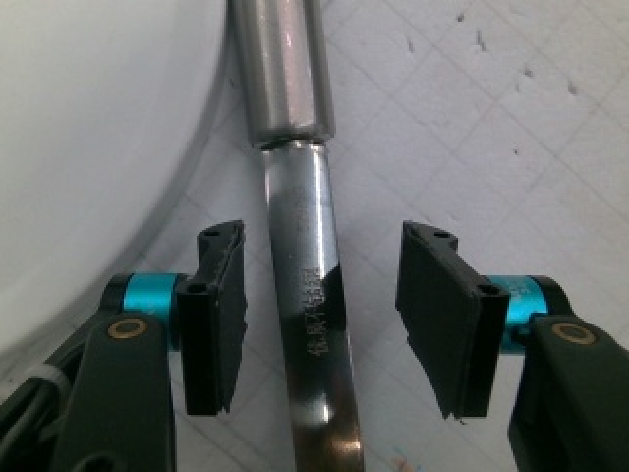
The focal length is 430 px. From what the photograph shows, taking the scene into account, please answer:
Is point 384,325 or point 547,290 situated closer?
point 547,290

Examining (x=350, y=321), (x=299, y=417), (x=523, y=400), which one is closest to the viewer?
(x=523, y=400)

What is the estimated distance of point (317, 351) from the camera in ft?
0.33

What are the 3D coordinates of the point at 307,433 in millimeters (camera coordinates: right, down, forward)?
(-2, 42, 92)

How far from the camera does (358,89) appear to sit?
0.12m

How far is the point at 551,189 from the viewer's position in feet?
0.41

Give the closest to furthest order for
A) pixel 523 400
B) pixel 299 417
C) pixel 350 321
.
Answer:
1. pixel 523 400
2. pixel 299 417
3. pixel 350 321

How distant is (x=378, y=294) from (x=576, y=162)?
6.8 centimetres

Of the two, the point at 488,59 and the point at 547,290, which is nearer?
the point at 547,290

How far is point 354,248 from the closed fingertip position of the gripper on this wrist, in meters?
0.01

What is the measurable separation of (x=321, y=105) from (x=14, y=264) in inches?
3.30

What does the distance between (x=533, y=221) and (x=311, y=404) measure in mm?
81

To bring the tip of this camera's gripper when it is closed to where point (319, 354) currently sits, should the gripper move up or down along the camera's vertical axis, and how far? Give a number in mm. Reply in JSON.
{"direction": "down", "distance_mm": 22}

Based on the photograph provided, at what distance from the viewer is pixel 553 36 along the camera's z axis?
0.415ft

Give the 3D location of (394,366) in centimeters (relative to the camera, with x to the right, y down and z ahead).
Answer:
(2.2, 3.6, 11.9)

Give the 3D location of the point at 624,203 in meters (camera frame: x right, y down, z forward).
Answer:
(0.088, -0.009, 0.129)

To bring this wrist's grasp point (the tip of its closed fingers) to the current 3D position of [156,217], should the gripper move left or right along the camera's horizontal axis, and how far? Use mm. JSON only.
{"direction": "left", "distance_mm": 42}

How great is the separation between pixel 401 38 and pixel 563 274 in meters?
0.08

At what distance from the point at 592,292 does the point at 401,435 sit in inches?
2.67

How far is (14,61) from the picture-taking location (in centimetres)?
9.8

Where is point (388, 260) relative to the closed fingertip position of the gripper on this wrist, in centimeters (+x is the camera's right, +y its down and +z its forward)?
(1.9, 0.1, 0.6)

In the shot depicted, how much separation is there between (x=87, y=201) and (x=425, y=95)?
9.4 centimetres

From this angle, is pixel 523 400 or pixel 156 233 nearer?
pixel 523 400

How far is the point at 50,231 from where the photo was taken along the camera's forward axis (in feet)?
0.32

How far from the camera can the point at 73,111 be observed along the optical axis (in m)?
0.10

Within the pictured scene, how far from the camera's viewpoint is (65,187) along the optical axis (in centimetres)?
9.8

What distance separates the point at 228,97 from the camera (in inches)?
4.50
